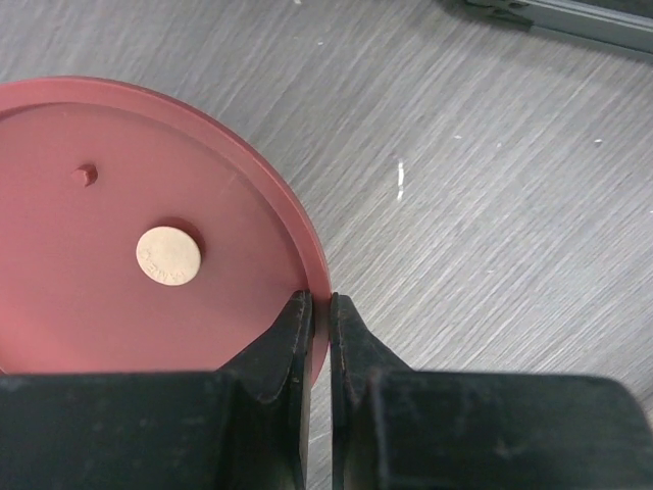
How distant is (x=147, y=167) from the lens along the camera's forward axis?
13.8 centimetres

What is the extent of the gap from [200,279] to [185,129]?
0.05m

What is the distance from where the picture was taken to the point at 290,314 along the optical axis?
0.12m

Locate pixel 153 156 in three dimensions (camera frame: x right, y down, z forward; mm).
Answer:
(-53, -27, 136)

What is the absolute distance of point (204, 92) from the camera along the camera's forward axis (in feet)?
0.92

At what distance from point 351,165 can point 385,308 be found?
0.10 m

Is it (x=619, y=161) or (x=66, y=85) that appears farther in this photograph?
(x=619, y=161)

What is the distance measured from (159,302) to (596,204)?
9.66 inches

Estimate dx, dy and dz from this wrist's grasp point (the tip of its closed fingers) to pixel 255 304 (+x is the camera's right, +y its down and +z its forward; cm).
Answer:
(-2.2, 0.2, 0.5)

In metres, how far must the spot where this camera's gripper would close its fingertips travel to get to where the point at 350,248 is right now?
0.14

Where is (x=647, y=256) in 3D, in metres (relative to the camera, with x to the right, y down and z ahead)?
(0.191, 0.007, 0.260)

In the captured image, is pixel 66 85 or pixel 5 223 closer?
pixel 66 85

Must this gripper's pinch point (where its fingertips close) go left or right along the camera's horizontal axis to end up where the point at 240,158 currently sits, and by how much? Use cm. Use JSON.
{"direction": "left", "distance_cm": 2.2}

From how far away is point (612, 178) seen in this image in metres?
0.25

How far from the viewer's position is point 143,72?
0.28 m

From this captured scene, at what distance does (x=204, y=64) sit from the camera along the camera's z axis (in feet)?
0.91

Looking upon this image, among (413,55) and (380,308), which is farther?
(380,308)

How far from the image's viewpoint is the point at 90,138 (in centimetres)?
13.4

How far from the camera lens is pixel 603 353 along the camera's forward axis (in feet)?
0.91

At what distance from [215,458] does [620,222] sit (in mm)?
293

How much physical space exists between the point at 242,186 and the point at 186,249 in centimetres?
3.0

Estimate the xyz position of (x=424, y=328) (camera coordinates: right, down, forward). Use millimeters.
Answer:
(65, 55, 291)

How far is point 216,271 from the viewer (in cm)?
15.1

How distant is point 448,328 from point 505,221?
78 mm

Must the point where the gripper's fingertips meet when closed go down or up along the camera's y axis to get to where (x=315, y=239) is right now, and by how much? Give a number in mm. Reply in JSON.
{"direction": "up", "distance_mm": 20}

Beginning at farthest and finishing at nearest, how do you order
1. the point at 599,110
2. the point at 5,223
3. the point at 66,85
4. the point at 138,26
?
the point at 138,26
the point at 599,110
the point at 5,223
the point at 66,85

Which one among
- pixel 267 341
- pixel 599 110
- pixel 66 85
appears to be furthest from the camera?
pixel 599 110
